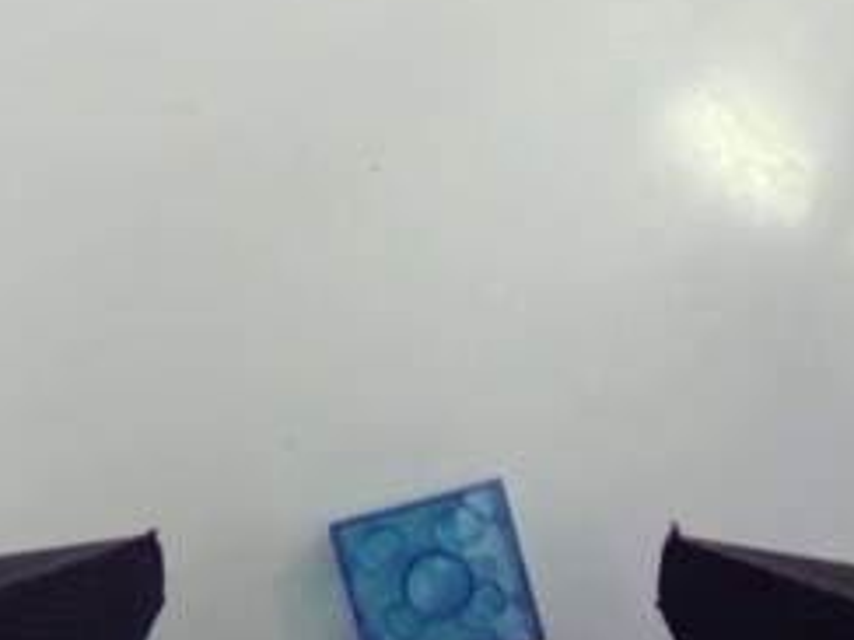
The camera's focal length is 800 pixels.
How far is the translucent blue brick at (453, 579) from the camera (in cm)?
14.2
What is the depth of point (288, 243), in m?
0.167
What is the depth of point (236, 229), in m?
0.167
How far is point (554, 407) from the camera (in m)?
0.161
